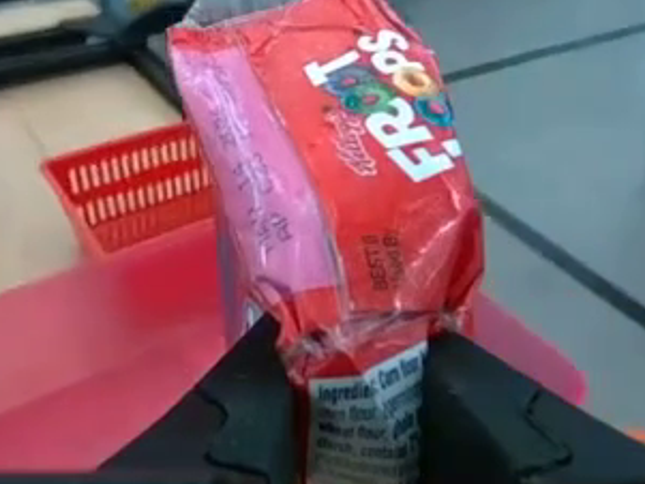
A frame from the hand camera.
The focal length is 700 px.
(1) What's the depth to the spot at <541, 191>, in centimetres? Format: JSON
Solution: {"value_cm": 204.0}
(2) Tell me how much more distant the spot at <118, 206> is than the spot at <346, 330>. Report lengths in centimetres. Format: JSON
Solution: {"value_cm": 36.4}
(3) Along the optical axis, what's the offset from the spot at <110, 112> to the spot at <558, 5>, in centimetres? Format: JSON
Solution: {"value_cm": 266.7}
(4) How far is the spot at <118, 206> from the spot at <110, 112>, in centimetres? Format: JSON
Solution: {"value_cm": 15.9}
